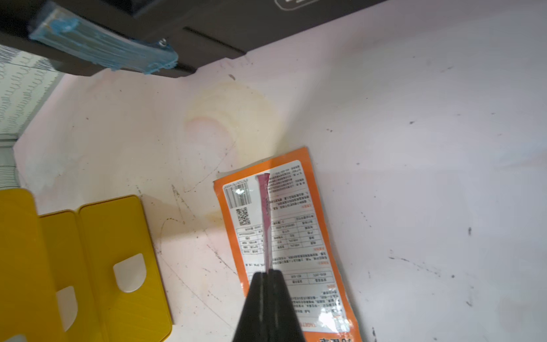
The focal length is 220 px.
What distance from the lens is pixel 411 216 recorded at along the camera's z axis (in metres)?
0.16

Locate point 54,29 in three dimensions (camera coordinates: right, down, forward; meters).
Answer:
(-0.121, -0.072, 0.112)

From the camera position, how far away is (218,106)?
0.23 metres

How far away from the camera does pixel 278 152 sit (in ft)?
0.67

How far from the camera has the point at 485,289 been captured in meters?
0.15

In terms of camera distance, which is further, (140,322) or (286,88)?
(140,322)

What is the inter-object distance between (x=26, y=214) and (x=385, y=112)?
24.0cm

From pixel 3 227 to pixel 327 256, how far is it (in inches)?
8.38

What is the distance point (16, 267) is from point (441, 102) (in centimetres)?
26.9

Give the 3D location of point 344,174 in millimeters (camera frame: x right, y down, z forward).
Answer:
(55, 2, 178)

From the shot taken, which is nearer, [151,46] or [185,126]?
[151,46]

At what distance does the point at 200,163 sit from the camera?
256 millimetres

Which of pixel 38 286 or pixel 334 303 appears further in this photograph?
pixel 334 303

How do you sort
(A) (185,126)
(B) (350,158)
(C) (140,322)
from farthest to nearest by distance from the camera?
(C) (140,322)
(A) (185,126)
(B) (350,158)

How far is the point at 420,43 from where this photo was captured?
5.70 inches

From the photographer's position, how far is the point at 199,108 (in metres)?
0.25

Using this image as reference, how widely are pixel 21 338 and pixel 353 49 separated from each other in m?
0.26

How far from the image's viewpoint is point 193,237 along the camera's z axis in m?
0.28

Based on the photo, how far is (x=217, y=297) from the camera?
0.27 metres

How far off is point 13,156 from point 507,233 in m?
1.05

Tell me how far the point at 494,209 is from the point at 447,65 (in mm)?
87

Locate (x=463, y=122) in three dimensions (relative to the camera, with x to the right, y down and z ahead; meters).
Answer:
(0.118, -0.029, 0.142)

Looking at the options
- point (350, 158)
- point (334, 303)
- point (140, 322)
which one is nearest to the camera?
point (350, 158)
